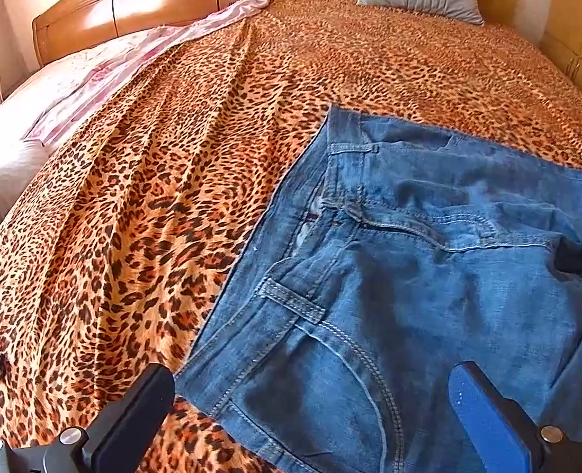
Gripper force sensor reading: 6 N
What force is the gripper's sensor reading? The gripper's force sensor reads 6 N.
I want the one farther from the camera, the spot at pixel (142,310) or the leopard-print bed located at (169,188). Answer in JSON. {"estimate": "leopard-print bed located at (169,188)"}
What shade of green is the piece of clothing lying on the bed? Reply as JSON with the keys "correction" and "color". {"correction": "The piece of clothing on the bed is not green.", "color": "blue"}
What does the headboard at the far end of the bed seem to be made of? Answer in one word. Wood
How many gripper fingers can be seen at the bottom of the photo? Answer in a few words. Two gripper fingers
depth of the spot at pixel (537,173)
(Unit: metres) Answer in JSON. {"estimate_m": 0.312}
